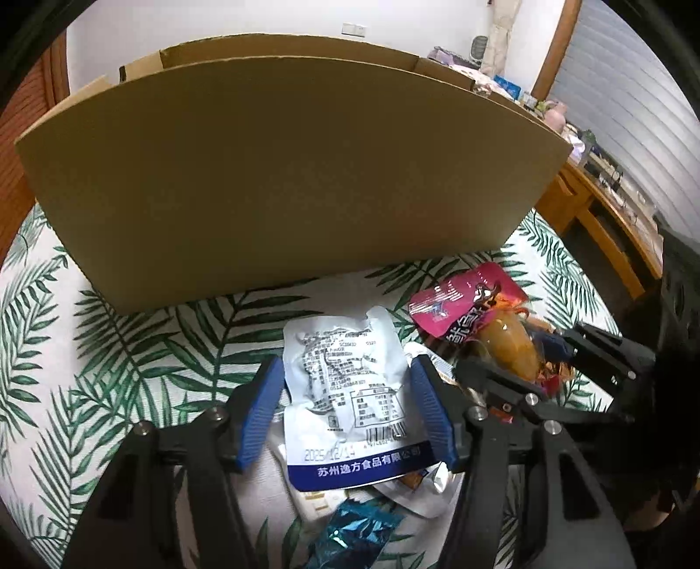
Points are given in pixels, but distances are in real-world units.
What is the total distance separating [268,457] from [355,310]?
0.094 metres

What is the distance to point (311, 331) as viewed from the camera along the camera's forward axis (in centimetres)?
13.9

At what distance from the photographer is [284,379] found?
12.4 centimetres

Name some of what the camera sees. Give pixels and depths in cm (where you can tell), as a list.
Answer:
- blue foil wrapper [350, 539]
- tall cardboard box [285, 175]: 9.1 cm

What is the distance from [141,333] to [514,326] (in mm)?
213

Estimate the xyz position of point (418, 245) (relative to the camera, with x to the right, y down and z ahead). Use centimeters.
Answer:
(4.5, -2.9, 16.9)

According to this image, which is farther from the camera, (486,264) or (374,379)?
(486,264)

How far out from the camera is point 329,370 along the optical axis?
12.0 cm

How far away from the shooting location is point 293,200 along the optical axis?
0.104 m

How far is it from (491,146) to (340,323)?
0.123 meters

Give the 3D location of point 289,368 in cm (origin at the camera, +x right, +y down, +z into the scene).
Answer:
(-2.9, 3.8, 12.6)

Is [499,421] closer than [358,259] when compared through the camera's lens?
Yes

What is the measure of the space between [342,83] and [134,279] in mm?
126

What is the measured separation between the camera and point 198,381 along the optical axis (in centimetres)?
11.4

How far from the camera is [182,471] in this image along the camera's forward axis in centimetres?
8.7

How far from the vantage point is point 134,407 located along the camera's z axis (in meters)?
0.095

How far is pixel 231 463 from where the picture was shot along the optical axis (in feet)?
0.199

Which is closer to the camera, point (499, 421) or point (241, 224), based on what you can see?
point (499, 421)
